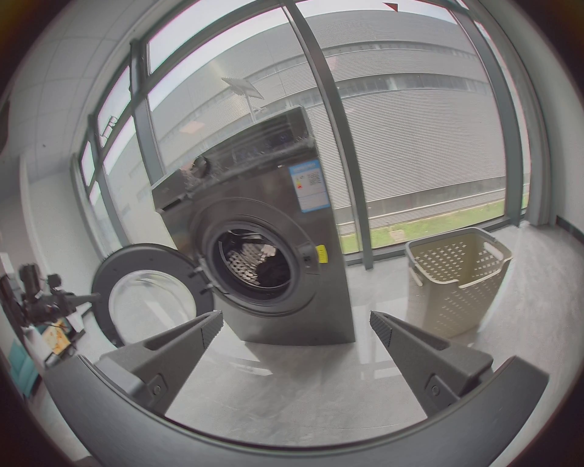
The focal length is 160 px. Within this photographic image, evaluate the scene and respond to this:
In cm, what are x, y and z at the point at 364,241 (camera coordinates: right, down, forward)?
(43.8, 4.8, 91.2)

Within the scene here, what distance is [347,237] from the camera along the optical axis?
1060 millimetres

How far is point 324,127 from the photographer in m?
0.83

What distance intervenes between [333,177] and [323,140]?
235 mm

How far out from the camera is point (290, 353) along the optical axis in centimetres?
61.2

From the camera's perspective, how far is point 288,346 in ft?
2.13

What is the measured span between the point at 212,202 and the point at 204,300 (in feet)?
1.18

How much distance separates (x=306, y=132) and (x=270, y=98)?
32.61 inches

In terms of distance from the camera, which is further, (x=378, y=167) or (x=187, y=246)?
(x=378, y=167)

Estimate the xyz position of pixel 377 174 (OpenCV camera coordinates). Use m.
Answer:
(0.513, -0.359, 0.854)

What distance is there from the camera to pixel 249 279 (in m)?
0.60

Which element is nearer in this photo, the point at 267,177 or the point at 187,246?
the point at 267,177

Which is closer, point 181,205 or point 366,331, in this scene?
point 181,205

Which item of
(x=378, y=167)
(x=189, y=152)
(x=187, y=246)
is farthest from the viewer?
(x=189, y=152)

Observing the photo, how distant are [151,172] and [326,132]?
140.6 cm

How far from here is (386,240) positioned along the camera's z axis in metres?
1.01

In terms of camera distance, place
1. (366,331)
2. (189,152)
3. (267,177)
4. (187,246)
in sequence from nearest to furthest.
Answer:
(267,177) → (187,246) → (366,331) → (189,152)

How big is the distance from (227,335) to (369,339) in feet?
2.51

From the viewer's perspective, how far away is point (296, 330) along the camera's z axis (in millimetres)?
579

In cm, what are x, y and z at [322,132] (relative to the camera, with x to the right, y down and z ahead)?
(18.2, -60.4, 83.9)

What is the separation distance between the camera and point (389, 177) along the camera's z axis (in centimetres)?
84.4

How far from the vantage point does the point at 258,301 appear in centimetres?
55.4

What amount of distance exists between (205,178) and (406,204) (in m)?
1.12
